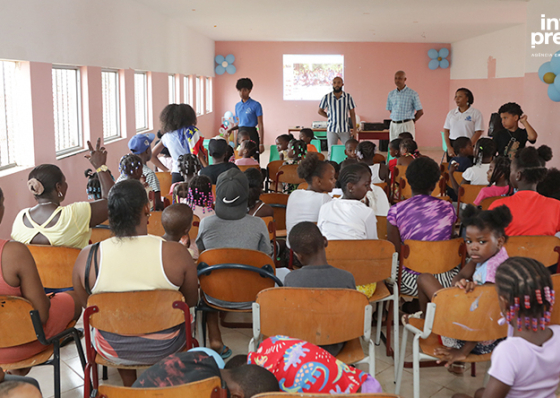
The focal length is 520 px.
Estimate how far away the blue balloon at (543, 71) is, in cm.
684.6
